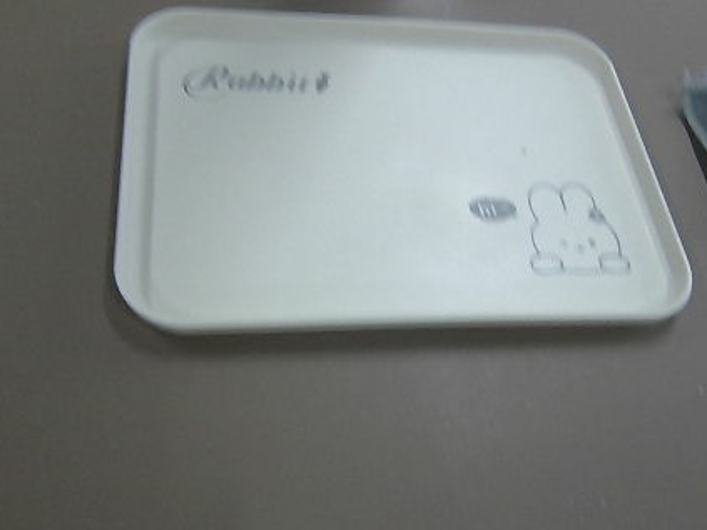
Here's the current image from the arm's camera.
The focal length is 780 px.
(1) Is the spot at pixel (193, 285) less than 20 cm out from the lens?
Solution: no
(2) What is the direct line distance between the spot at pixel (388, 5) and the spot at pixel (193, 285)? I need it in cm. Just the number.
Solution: 26.0
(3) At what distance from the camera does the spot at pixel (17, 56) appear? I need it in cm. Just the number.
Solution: 47.0
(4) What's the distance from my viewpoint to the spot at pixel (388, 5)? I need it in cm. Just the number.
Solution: 54.0
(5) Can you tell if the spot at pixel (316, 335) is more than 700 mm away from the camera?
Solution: no
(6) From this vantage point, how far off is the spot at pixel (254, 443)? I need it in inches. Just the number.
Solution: 13.8
